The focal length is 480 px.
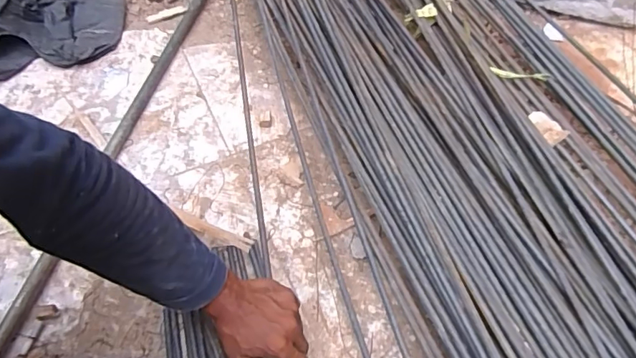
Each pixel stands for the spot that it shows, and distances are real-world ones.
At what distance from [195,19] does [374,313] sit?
27.97 inches

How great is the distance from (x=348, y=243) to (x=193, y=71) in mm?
450

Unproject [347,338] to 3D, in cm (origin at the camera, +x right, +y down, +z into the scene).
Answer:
(3.6, 19.9, 61.2)

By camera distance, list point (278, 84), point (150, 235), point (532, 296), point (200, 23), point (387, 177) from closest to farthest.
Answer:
1. point (150, 235)
2. point (532, 296)
3. point (387, 177)
4. point (278, 84)
5. point (200, 23)

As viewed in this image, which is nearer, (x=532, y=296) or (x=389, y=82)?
(x=532, y=296)

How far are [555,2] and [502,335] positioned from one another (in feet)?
2.40

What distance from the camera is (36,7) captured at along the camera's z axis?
91.2 cm

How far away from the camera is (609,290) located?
544mm

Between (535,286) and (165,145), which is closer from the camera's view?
(535,286)

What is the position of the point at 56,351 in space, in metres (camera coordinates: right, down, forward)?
(-0.320, 0.210, 0.595)

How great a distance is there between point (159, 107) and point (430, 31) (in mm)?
490

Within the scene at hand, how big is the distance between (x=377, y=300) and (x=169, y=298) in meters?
0.27

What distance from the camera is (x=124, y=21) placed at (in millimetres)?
994

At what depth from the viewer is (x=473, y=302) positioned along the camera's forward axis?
1.793ft

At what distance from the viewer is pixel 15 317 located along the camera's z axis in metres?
0.61

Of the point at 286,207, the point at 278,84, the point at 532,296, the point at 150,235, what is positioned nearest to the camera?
the point at 150,235

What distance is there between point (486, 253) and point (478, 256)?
0.036 feet

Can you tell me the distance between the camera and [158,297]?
0.51 metres

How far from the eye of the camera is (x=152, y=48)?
93.2 cm

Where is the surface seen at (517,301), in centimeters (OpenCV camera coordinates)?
(22.7, 13.8, 55.6)

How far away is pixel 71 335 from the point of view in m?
0.61

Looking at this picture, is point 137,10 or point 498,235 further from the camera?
point 137,10

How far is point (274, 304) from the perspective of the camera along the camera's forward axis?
0.53 metres
